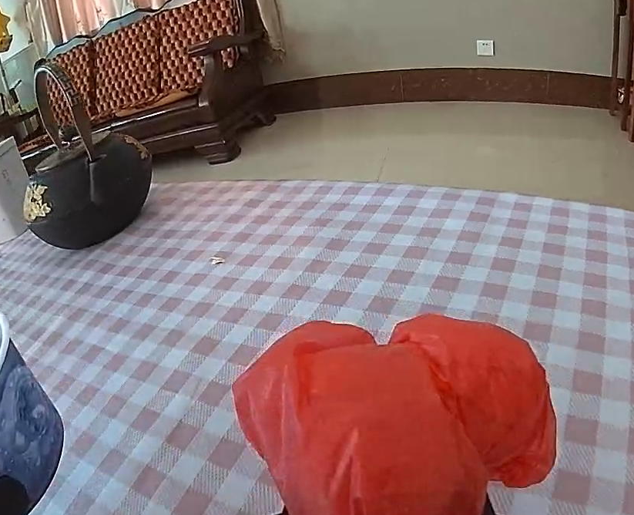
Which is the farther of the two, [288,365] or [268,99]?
[268,99]

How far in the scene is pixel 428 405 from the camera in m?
0.09

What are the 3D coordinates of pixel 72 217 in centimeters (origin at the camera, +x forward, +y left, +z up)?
(41.1, 23.3, 4.8)

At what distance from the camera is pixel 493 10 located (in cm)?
204.8

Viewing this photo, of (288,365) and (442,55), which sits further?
(442,55)

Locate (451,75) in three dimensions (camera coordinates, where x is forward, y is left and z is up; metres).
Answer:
(2.305, -0.664, 0.984)

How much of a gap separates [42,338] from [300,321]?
0.717 ft

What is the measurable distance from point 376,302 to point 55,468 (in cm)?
18.9

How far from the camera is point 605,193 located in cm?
131.9

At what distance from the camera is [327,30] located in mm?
2341

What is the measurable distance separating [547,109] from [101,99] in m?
2.50

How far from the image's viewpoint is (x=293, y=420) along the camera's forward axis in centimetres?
9.8

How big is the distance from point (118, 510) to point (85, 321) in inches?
7.22

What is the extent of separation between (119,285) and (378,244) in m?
0.21

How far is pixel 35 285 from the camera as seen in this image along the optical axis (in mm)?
415

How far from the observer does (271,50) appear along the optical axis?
2434 millimetres

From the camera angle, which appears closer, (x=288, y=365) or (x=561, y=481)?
(x=288, y=365)

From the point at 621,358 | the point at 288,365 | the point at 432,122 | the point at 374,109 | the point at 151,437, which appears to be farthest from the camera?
the point at 374,109

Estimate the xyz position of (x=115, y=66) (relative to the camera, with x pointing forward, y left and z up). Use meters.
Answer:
(2.504, 1.218, 1.186)

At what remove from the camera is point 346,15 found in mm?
2274

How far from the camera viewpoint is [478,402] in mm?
101

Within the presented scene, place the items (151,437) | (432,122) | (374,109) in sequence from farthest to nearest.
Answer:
(374,109)
(432,122)
(151,437)

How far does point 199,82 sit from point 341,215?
2269mm
